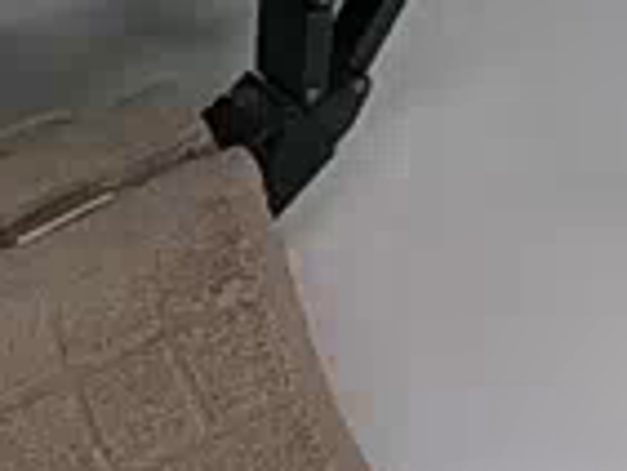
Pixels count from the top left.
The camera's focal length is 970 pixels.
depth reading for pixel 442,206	0.34 m
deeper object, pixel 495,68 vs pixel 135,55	pixel 495,68
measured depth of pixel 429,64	0.34 m
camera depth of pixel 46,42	0.28 m
